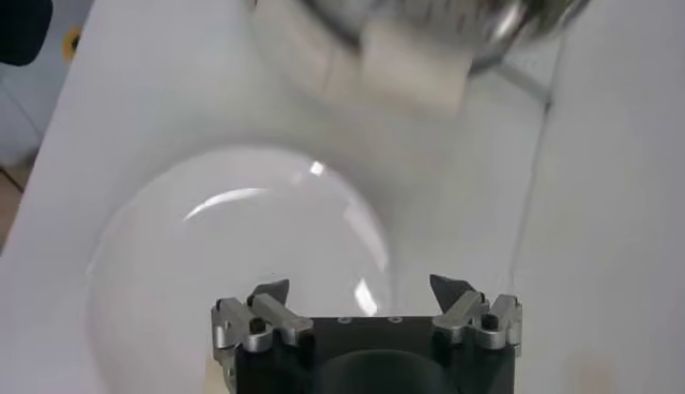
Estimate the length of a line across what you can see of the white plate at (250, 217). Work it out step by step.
Actual span ~ 29.6 cm
Edges: (89, 321), (364, 203)
Apparent span = sqrt((364 - 89)**2 + (321 - 203)**2) = 299 px
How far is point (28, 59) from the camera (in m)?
0.73
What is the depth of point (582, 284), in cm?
43.6
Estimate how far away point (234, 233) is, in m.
0.38
